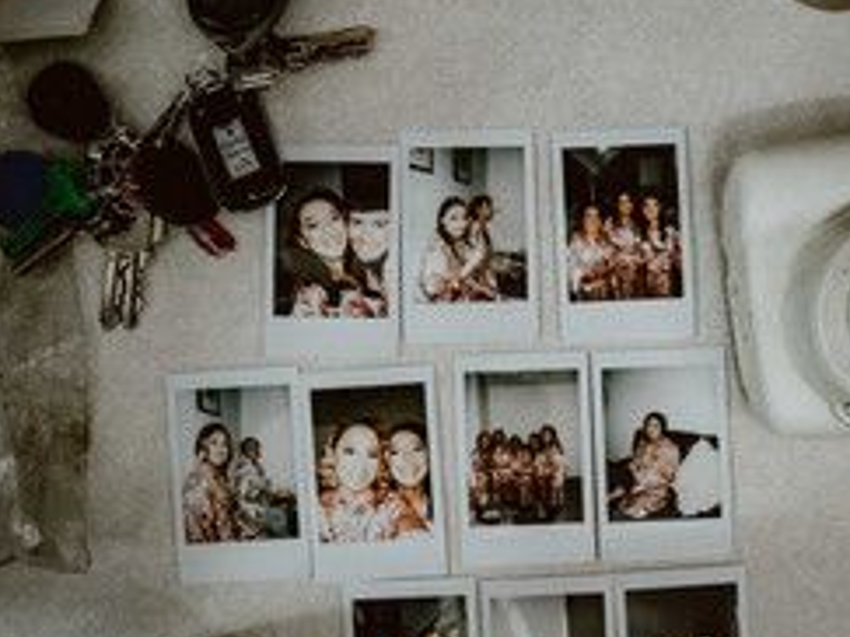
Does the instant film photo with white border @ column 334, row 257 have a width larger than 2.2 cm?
Yes.

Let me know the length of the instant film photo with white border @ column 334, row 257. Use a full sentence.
Lengthwise, the instant film photo with white border @ column 334, row 257 comes in at around 8.5 cm.

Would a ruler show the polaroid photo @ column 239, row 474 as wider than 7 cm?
No.

